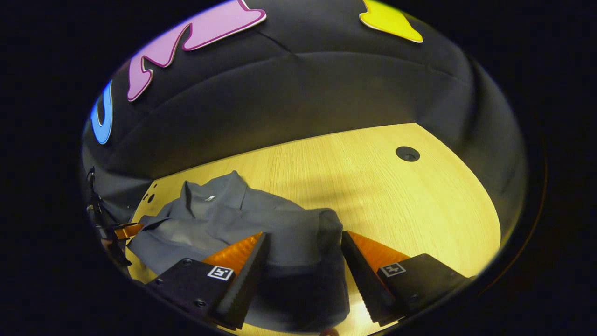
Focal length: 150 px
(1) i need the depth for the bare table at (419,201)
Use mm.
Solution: 164 mm
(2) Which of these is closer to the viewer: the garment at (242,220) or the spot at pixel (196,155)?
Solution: The garment at (242,220)
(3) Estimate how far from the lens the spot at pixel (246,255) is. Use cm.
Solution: 9.6 cm
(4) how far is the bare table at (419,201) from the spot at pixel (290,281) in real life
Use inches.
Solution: 8.2 in
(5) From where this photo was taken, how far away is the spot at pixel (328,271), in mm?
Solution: 121 mm
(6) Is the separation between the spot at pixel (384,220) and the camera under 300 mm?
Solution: Yes
